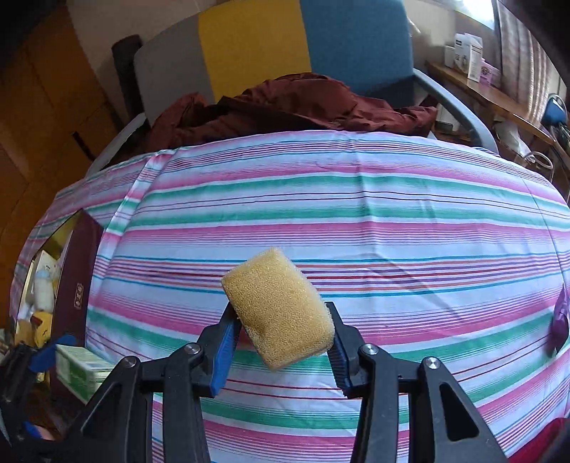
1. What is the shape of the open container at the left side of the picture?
The open container is rectangular and box-like.
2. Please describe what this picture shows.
A two-fingered gripper holds a tan object above a bed covered with a striped cloth, with a dark reddish-brown garment lying near the far end and an open box of items to the left.
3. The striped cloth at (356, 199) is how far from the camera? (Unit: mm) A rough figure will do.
about 208 millimetres
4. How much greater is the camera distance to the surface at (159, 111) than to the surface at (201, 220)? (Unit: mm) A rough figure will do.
about 504 millimetres
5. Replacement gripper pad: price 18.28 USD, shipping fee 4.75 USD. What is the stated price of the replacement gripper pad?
18.28 USD
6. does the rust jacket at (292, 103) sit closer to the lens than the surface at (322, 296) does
no
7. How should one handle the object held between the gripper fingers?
Grip it firmly but gently.
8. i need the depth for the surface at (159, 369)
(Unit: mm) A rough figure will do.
about 66 millimetres
